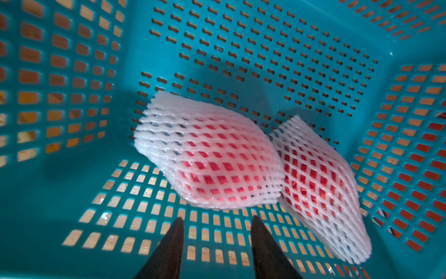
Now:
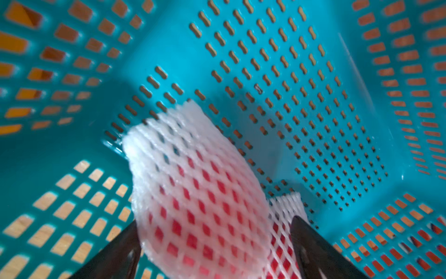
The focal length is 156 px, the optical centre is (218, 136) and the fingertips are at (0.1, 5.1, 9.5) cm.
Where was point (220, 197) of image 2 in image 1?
[225, 142]
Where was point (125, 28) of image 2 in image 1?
[110, 52]
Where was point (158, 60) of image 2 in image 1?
[140, 67]
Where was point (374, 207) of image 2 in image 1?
[380, 95]
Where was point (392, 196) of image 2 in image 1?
[391, 76]
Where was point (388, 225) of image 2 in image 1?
[399, 103]
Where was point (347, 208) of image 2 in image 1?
[354, 110]
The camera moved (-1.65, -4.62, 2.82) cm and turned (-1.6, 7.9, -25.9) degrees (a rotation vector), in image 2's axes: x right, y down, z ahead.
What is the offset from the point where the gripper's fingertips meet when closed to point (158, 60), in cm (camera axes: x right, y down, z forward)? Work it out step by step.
Match in image 1: (140, 67)
Lens distortion: small
Without the rotation = (140, 67) rotated by (1.6, -7.9, 25.9) degrees = (154, 22)
Shift in y = 22 - 60 = -38 px
Pixels from centre = 22 - 136 = -114 px
Depth = (focal length * move down - pixels from centre * move ahead) / shift = (156 * (-4.62) - (-114) * 2.82) / (-38) = (-720.72 - (-321.48)) / (-38) = -399.24 / (-38) = 10.5 cm
Right of the camera ≈ -4.0 cm
Down from the camera ≈ -4.7 cm
From the fingertips = (right, down, depth) - fingertips = (-4.0, -4.7, 10.5) - (0.1, 5.1, 9.5) = (-4.1, -9.8, 1.0) cm
Between the fingers? no
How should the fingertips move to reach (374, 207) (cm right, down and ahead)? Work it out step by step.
Match in image 1: (380, 95)
Lens distortion: small, but non-square pixels can throw off triangulation
Depth ≈ 18.7 cm
Right of the camera ≈ 18.8 cm
Down from the camera ≈ 7.9 cm
From the fingertips = (right, down, depth) - fingertips = (18.8, 7.9, 18.7) - (0.1, 5.1, 9.5) = (18.7, 2.8, 9.2) cm
Between the fingers? no
